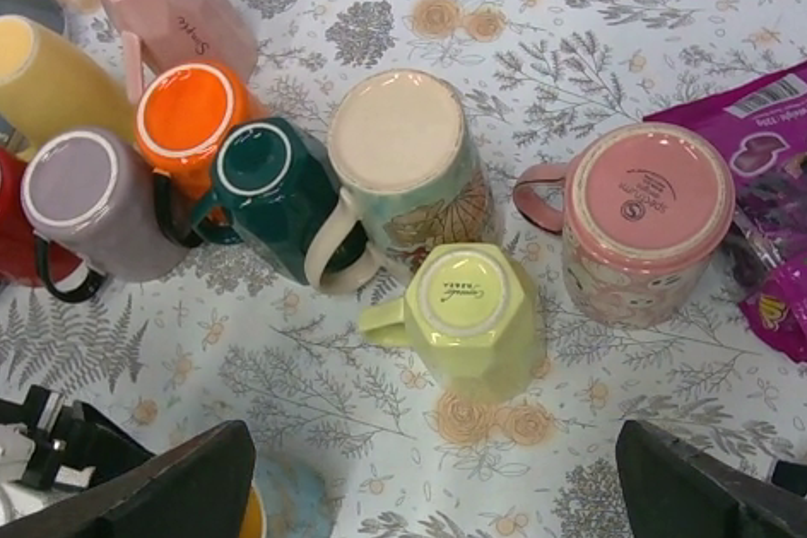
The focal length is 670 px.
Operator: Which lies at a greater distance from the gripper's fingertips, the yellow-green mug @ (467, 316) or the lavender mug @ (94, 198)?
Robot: the lavender mug
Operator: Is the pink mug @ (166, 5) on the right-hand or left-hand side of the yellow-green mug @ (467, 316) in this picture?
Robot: left
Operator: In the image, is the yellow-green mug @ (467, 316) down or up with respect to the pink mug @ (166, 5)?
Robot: down
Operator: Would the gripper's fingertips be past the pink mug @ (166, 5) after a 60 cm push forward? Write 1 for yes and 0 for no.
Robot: 1
